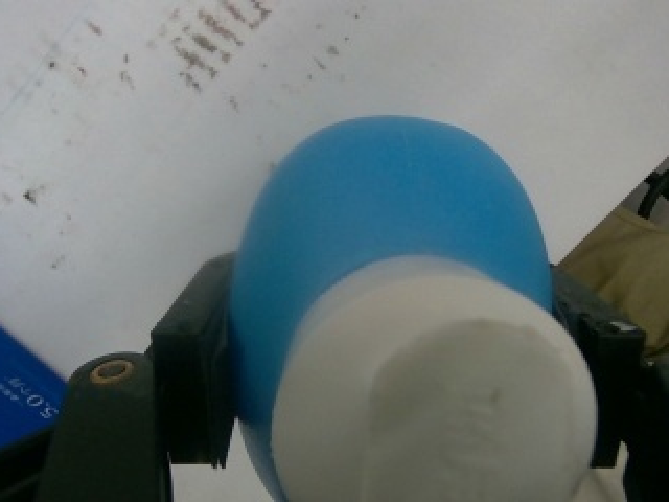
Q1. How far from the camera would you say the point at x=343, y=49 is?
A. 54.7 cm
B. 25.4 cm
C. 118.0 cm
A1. B

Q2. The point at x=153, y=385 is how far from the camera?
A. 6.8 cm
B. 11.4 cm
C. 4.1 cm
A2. A

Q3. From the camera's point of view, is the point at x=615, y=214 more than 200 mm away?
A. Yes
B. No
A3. A

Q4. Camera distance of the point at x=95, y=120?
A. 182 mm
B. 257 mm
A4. B

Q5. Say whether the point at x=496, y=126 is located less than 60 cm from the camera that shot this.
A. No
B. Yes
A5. B

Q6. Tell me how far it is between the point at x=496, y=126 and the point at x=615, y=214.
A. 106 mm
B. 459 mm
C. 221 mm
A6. C

